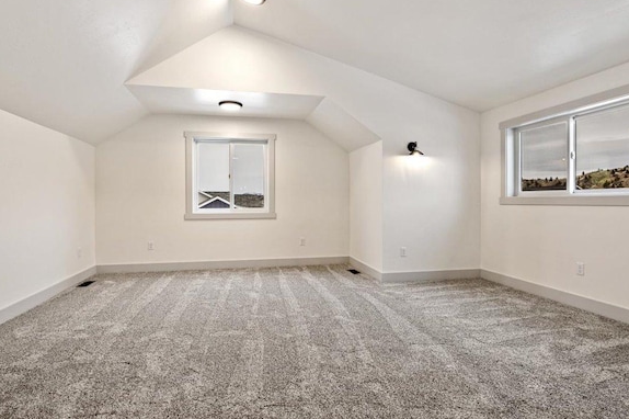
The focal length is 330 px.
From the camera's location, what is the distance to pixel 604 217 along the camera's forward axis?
3.06 metres

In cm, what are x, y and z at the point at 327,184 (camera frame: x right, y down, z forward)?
(20, -40, 536)

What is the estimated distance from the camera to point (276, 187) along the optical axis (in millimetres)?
5197

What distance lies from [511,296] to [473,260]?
0.89 meters

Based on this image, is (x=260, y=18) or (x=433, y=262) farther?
(x=433, y=262)

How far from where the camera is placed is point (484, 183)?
443 cm

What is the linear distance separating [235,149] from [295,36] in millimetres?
2138

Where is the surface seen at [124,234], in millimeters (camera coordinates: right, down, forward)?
(-2738, 354, 4703)

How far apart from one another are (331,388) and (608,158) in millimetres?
3344

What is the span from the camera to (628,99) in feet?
9.65

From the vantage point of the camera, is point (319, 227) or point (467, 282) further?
point (319, 227)

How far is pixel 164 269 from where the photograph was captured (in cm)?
479

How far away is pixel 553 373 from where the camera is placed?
2.04 m

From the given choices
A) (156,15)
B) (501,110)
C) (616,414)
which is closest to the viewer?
(616,414)

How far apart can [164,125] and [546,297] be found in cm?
530

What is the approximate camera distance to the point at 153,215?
4.79 meters

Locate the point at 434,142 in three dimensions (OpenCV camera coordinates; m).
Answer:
(1.56, -0.88, 4.34)

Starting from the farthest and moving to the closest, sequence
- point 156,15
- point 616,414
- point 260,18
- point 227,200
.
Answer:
point 227,200, point 260,18, point 156,15, point 616,414

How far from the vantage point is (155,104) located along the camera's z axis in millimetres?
4286

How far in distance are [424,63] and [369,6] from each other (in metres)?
1.03

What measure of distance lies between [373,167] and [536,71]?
6.50ft

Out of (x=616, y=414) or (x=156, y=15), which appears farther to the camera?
(x=156, y=15)

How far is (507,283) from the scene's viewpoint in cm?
407
